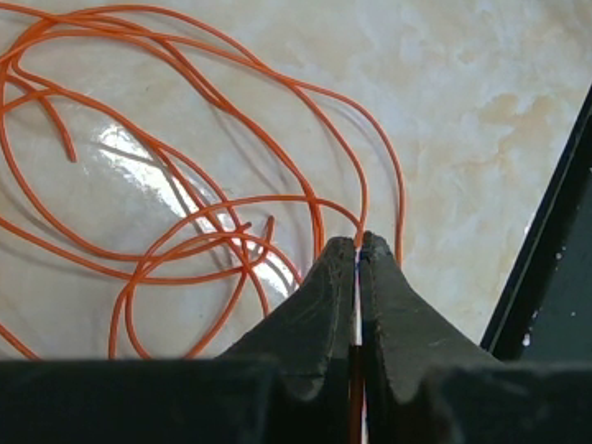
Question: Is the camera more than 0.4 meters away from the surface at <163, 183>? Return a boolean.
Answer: False

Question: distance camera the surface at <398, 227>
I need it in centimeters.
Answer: 25.9 centimeters.

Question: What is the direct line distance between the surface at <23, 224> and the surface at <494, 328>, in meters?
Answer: 0.190 meters.

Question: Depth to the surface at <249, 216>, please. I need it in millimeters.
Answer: 232 millimeters.

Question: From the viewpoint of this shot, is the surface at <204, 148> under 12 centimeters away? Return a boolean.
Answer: False

